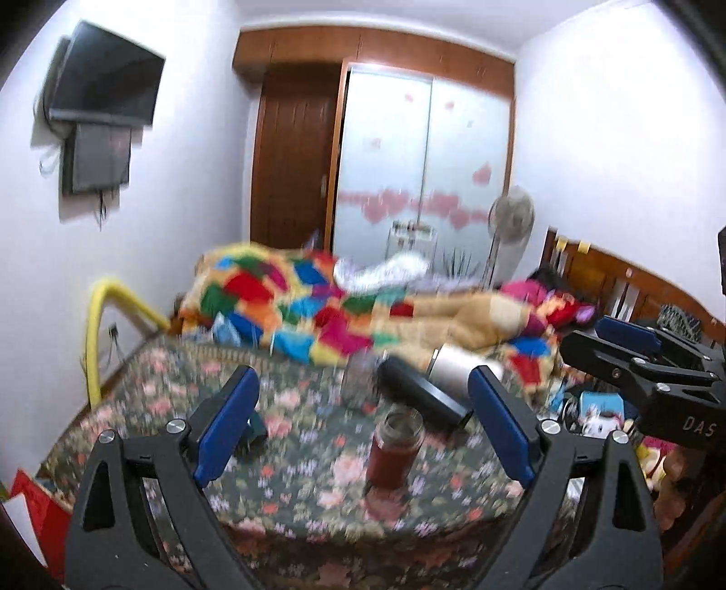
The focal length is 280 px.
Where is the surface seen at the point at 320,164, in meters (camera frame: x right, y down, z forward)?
(-0.459, -1.336, 2.668)

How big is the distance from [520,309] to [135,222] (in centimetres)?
187.0

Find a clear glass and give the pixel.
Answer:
[359,381]

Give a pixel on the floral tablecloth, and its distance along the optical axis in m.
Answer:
[295,481], 0.322 m

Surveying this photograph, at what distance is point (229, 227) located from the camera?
2.53 metres

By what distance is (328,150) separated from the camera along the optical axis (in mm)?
2614

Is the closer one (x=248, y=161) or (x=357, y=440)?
(x=357, y=440)

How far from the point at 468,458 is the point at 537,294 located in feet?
4.28

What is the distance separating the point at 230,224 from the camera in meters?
2.55

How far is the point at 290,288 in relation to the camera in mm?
1087

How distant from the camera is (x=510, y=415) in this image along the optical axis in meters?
0.08

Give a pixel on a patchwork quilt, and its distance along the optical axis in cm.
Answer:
(318,308), 97.6 cm

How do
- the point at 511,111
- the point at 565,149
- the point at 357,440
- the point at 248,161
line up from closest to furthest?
the point at 357,440 < the point at 565,149 < the point at 511,111 < the point at 248,161

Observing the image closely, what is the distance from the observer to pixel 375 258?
2422 millimetres

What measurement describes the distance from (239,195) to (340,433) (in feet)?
9.41

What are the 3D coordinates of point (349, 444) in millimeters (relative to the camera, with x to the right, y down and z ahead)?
(-24, 240, 396)

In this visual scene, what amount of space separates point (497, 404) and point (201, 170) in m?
2.37

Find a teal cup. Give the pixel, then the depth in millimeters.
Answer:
(254, 429), 346 millimeters

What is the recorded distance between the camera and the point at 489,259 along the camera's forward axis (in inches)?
84.76

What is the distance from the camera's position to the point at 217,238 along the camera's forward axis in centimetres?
228.1

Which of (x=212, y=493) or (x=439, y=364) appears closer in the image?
(x=212, y=493)
